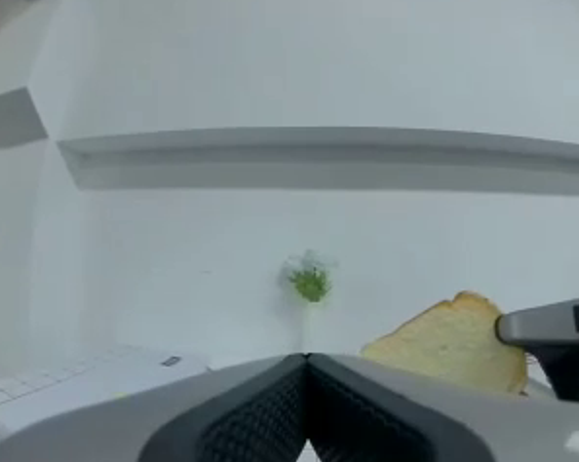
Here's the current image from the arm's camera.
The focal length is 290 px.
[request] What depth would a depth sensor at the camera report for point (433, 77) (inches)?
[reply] 32.2
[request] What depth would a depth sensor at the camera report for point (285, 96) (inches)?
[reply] 33.6
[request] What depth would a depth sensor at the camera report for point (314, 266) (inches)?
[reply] 32.1
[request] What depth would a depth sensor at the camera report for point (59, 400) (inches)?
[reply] 19.9
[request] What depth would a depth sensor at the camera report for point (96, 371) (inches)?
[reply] 27.6
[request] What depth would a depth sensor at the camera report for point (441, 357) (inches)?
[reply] 8.7
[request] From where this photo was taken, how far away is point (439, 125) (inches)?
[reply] 31.5
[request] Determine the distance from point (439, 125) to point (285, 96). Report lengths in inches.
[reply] 19.1
